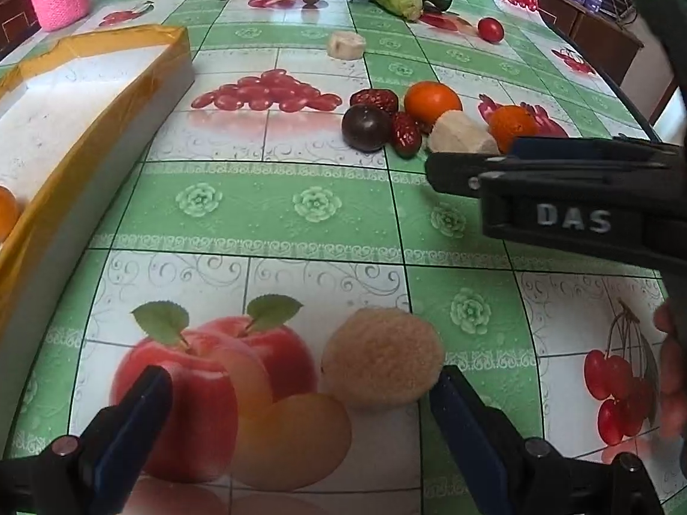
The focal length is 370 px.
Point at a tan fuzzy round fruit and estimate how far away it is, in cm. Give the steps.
Position in the image: (382, 358)
Opposite edges: (380, 409), (383, 307)
Size in pixels = sqrt((383 - 380)**2 + (409 - 307)**2) = 102 px
Real size ~ 3.2 cm
Distance = focal length * real size / size in pixels = 370 * 3.2 / 102 = 11.6 cm
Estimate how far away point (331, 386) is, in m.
0.130
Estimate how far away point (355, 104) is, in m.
0.190
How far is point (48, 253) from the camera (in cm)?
12.3
